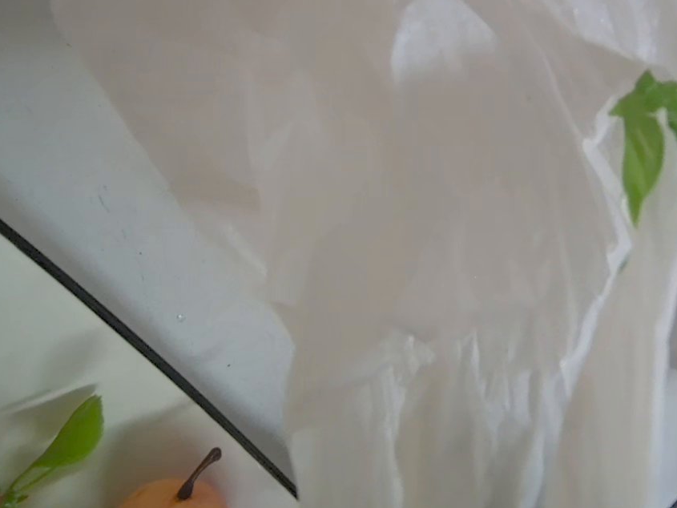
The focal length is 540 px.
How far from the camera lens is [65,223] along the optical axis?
0.890 ft

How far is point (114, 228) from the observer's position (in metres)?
0.276

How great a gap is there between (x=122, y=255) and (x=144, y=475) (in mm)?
90

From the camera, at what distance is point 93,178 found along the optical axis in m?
0.273

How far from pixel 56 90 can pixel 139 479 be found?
0.161 meters

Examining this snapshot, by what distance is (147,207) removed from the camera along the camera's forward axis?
0.280 meters

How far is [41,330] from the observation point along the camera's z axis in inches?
10.36

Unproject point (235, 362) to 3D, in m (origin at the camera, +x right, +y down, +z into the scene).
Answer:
(-0.045, 0.048, 0.294)

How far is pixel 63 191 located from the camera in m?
0.270

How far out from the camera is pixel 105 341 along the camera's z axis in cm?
27.0

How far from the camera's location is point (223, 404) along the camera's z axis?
0.293 m

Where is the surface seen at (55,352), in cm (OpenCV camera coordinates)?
(-10.7, 3.5, 26.5)

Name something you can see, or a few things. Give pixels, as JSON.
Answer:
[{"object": "bag", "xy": [558, 43]}]

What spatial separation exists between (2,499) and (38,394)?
0.037 m
